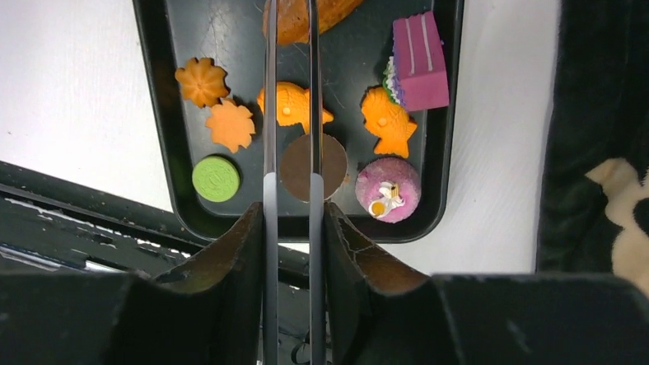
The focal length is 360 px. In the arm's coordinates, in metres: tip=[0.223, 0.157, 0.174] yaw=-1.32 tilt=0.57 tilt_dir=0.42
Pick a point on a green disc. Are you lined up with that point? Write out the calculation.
Green disc: at (216, 175)
Spot straight below the gripper: (317, 126)
Error right in the picture ≈ -0.091 m
Error up in the picture ≈ -0.046 m
Picture right, in the arm's axes = (cos(yaw), sin(yaw)) = (cos(-1.32), sin(-1.32)) = (0.248, -0.969)
Picture up, in the arm's axes = (-sin(yaw), cos(yaw)) = (0.969, 0.248)
Move = error right × picture right + error up × picture up = -0.091 × (0.248, -0.969) + (-0.046) × (0.969, 0.248) = (-0.067, 0.077) m
Target = tip + move = (0.223, 0.157) + (-0.067, 0.077) = (0.156, 0.234) m
Distance to move = √((-0.067)² + 0.077²) = 0.102 m
Lined up (within 0.02 m)? 0.102 ≥ 0.02, so no
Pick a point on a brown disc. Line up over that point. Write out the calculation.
Brown disc: at (296, 155)
Spot straight below the gripper: (317, 126)
Error right in the picture ≈ -0.015 m
Error up in the picture ≈ -0.020 m
Picture right, in the arm's axes = (cos(yaw), sin(yaw)) = (cos(-1.32), sin(-1.32)) = (0.248, -0.969)
Picture up, in the arm's axes = (-sin(yaw), cos(yaw)) = (0.969, 0.248)
Move = error right × picture right + error up × picture up = -0.015 × (0.248, -0.969) + (-0.020) × (0.969, 0.248) = (-0.023, 0.010) m
Target = tip + move = (0.223, 0.157) + (-0.023, 0.010) = (0.200, 0.167) m
Distance to move = √((-0.023)² + 0.010²) = 0.025 m
Lined up already (within 0.02 m)? 0.025 ≥ 0.02, so no
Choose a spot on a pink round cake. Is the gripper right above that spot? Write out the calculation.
Pink round cake: at (388, 173)
Spot straight below the gripper: (317, 126)
Error right in the picture ≈ 0.061 m
Error up in the picture ≈ -0.033 m
Picture right, in the arm's axes = (cos(yaw), sin(yaw)) = (cos(-1.32), sin(-1.32)) = (0.248, -0.969)
Picture up, in the arm's axes = (-sin(yaw), cos(yaw)) = (0.969, 0.248)
Move = error right × picture right + error up × picture up = 0.061 × (0.248, -0.969) + (-0.033) × (0.969, 0.248) = (-0.017, -0.067) m
Target = tip + move = (0.223, 0.157) + (-0.017, -0.067) = (0.206, 0.090) m
Distance to move = √((-0.017)² + (-0.067)²) = 0.069 m
Lined up (within 0.02 m)? 0.069 ≥ 0.02, so no
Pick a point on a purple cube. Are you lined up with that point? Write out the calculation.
Purple cube: at (419, 60)
Spot straight below the gripper: (317, 126)
Error right in the picture ≈ 0.070 m
Error up in the picture ≈ 0.056 m
Picture right, in the arm's axes = (cos(yaw), sin(yaw)) = (cos(-1.32), sin(-1.32)) = (0.248, -0.969)
Picture up, in the arm's axes = (-sin(yaw), cos(yaw)) = (0.969, 0.248)
Move = error right × picture right + error up × picture up = 0.070 × (0.248, -0.969) + 0.056 × (0.969, 0.248) = (0.072, -0.054) m
Target = tip + move = (0.223, 0.157) + (0.072, -0.054) = (0.295, 0.103) m
Distance to move = √(0.072² + (-0.054)²) = 0.090 m
Lined up (within 0.02 m)? 0.090 ≥ 0.02, so no
